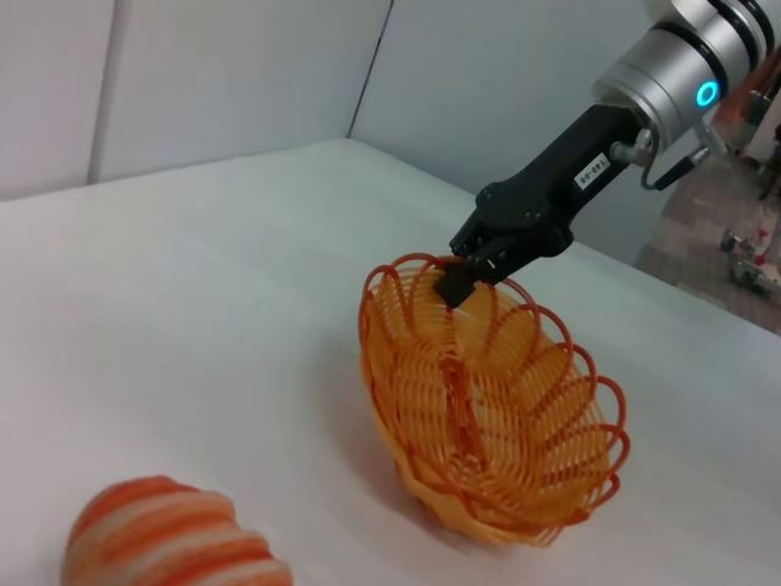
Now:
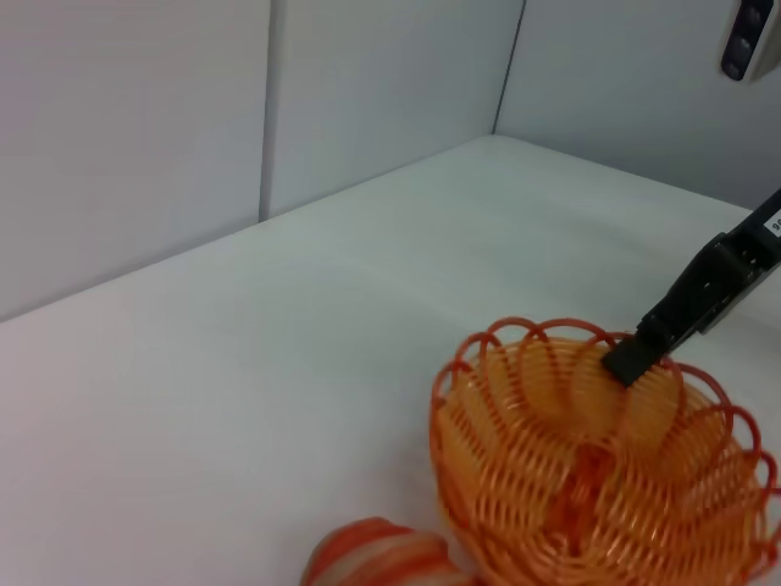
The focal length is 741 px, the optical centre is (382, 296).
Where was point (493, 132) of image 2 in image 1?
[348, 136]
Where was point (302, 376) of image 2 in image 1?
[109, 340]
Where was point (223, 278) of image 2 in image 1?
[37, 235]
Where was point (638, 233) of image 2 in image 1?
hidden
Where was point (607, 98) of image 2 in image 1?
[456, 118]
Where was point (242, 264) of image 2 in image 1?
[60, 223]
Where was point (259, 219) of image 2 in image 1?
[87, 181]
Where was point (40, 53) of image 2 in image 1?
out of view
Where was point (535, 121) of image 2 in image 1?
[388, 131]
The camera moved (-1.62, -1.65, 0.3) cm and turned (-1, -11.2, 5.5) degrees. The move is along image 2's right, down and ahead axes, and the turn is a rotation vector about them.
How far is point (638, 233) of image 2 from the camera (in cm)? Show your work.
Same point in image 1: hidden, so can't triangulate
Depth ≈ 63.4 cm
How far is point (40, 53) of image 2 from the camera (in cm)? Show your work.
Same point in image 1: out of view, so can't triangulate
Depth ≈ 33.9 cm
